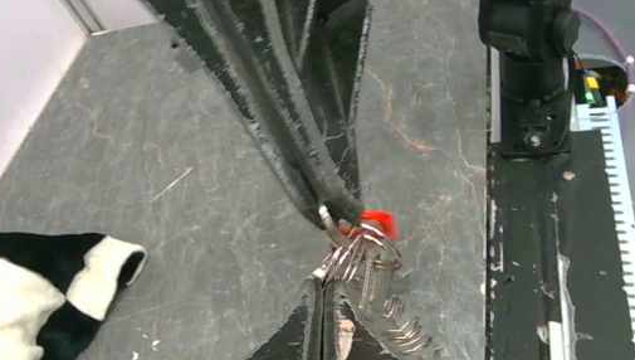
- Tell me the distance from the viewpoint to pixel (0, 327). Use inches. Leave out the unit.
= 19.6
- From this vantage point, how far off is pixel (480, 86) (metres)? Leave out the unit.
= 0.653
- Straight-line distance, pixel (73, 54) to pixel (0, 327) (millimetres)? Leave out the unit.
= 632
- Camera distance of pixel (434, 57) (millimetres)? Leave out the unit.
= 711
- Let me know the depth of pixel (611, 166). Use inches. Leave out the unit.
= 20.8
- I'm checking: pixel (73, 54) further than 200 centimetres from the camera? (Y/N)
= N
